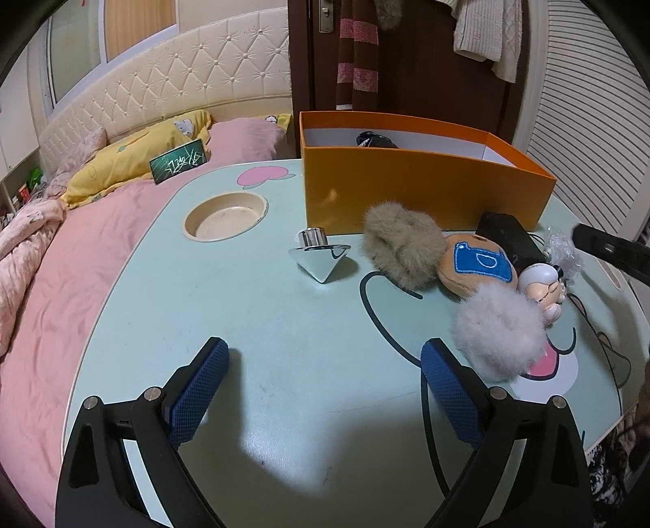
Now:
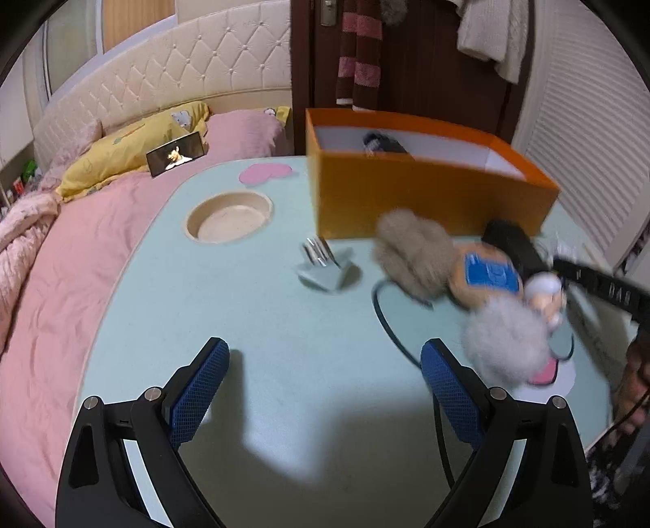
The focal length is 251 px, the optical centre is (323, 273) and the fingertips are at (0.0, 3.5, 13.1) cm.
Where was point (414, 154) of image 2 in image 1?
[404, 149]
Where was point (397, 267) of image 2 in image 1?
[385, 257]
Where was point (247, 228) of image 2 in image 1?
[243, 226]
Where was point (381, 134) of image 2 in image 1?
[373, 133]
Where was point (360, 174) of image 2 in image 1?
[345, 166]
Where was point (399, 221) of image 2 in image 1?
[386, 212]
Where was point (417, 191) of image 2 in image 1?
[409, 186]
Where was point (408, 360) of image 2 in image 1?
[398, 352]
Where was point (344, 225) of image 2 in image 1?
[336, 221]
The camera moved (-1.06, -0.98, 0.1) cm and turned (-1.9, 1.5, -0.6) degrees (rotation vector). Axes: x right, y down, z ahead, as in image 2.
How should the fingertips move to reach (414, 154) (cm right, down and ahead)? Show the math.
Same point in image 1: (404, 149)
Lens distortion: too large to triangulate
Depth by eye: about 25.0 cm
Right of the camera: about 10.4 cm
Down from the camera: about -13.6 cm
From the fingertips = (right, down, depth) - fingertips = (10.4, -13.6, 25.0) - (0.0, 3.5, 13.1) = (10.4, -17.1, 11.9) cm
Would closing now pinch that exact spot? no
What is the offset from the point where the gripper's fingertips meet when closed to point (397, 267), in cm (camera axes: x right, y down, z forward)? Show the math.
Same point in image 1: (385, 257)
Lens distortion: small
With the camera's turn undone = (385, 257) rotated by (1.9, -1.5, 0.6) degrees = (378, 249)
Shift in x = 378 - 397 = -19 px
Pixels from centre = 378 - 323 = 55 px
Depth = (focal length * move right - pixels from centre * move ahead) / shift = (251 * (-1.06) - 55 * 0.1) / (-19) = (-266.06 - 5.5) / (-19) = -271.56 / (-19) = 14.3 cm
Right of the camera = (x - centre x) * depth / focal length = (397 - 323) * 14.3 / 251 = 4.2 cm
Down from the camera = (y - centre y) * depth / focal length = (267 - 273) * 14.3 / 251 = -0.3 cm
From the fingertips = (right, down, depth) - fingertips = (4.2, -0.3, 14.3) - (0.0, 3.5, 13.1) = (4.2, -3.8, 1.2) cm
Would closing now pinch that exact spot? no
